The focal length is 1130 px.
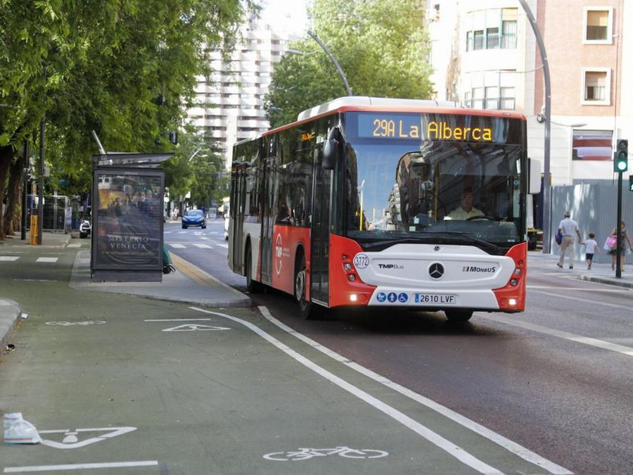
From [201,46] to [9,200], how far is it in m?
24.0

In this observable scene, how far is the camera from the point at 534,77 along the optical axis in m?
59.2

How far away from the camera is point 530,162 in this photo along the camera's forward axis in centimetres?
1533

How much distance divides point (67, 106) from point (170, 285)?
33.0 ft

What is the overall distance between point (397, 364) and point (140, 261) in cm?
1208

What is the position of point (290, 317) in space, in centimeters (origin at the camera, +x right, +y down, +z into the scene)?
(-39, 118, 1665)

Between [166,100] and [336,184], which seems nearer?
[336,184]

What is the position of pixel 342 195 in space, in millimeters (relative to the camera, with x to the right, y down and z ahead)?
(326, -536, 14294)

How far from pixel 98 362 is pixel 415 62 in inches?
2216

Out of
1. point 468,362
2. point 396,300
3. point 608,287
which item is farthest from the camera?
point 608,287

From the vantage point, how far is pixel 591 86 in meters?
59.4

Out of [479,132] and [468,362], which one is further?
[479,132]

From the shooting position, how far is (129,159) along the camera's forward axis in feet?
72.9

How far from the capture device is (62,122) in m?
31.7

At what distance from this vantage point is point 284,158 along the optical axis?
18.1 meters

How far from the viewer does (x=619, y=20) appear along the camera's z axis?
192 ft

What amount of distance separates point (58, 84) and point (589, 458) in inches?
857

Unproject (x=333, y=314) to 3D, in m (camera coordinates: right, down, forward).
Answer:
(0.26, 1.15, 16.94)

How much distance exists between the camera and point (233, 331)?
47.8 ft

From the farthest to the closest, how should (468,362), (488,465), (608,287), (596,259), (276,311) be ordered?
(596,259), (608,287), (276,311), (468,362), (488,465)

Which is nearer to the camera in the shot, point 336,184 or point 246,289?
point 336,184

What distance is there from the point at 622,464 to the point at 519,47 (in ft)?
178

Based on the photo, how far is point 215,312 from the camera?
17447mm
